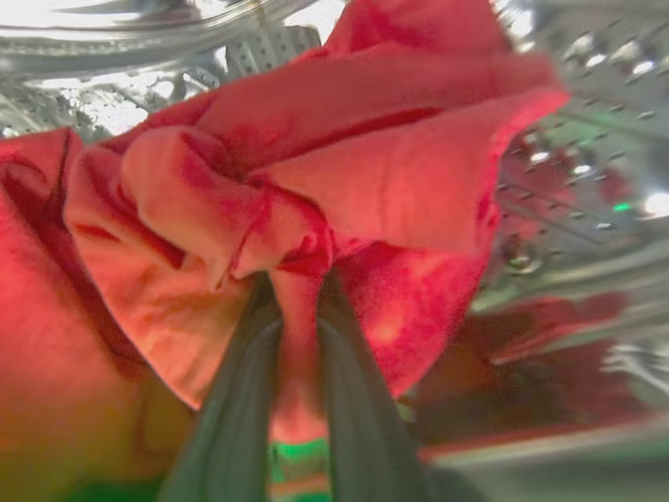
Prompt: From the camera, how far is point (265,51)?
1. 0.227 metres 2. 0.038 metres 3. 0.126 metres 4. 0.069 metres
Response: 1

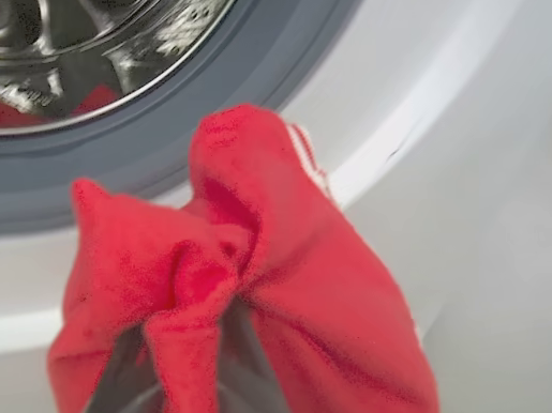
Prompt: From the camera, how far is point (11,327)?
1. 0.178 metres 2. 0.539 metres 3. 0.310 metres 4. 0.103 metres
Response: 3

